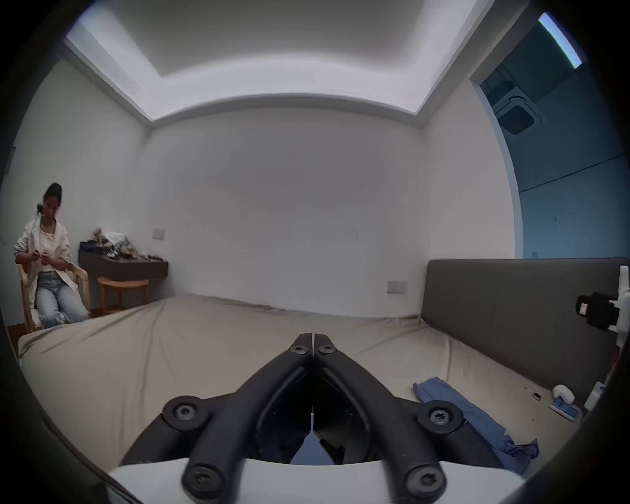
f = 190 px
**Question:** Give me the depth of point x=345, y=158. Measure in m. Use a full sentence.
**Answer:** The camera is separated from point x=345, y=158 by 1.439 m.

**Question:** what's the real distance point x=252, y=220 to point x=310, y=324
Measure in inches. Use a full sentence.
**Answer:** The distance of point x=252, y=220 from point x=310, y=324 is about 35.1 in.

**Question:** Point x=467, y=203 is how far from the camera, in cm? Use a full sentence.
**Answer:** The range from the camera to point x=467, y=203 is 96.9 cm.

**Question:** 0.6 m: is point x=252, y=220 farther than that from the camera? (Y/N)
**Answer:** Y

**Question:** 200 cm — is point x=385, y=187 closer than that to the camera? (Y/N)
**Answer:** Y

